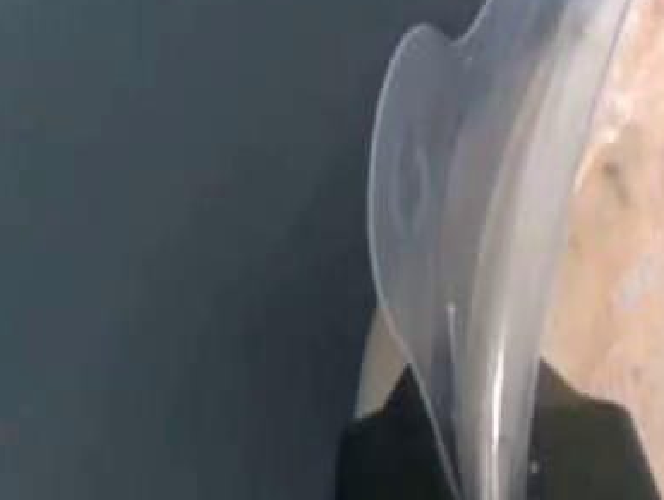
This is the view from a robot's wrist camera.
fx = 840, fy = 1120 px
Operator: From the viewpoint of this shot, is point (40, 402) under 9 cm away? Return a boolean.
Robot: False
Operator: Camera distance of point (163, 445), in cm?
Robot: The estimated depth of point (163, 445) from the camera is 16.4 cm.
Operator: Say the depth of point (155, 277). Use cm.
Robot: From the lens, point (155, 277) is about 16.9 cm away.
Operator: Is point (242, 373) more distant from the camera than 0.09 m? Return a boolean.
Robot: True
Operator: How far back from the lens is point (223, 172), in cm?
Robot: Looking through the camera, point (223, 172) is about 18.3 cm away.
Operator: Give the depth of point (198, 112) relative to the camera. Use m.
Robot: The camera is separated from point (198, 112) by 0.181 m.
